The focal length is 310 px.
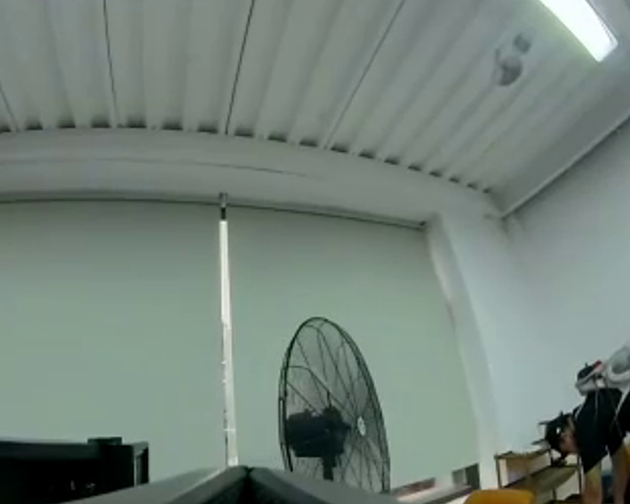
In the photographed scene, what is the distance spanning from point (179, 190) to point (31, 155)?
3.344 feet

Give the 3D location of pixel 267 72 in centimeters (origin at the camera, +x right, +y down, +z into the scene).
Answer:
(-24.2, -106.6, 174.5)

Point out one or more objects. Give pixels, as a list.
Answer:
- fridge (31, 468)

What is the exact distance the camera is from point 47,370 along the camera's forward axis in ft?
3.695

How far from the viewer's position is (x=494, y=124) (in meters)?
2.298

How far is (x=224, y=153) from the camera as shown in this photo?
1972 millimetres

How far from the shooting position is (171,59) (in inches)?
60.32

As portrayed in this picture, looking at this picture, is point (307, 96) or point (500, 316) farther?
point (500, 316)

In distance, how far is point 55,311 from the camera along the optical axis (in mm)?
1297

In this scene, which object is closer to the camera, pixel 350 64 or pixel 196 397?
pixel 196 397

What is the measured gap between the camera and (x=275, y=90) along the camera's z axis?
1859 millimetres

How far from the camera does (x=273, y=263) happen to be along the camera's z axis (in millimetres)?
2004

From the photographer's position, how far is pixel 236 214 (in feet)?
6.890

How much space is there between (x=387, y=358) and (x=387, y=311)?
0.340 meters

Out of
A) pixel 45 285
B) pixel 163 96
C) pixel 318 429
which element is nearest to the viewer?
pixel 318 429

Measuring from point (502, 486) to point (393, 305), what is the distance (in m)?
1.459

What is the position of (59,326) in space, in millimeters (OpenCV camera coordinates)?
(-1365, 348, 1270)

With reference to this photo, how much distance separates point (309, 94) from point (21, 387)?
237.9cm
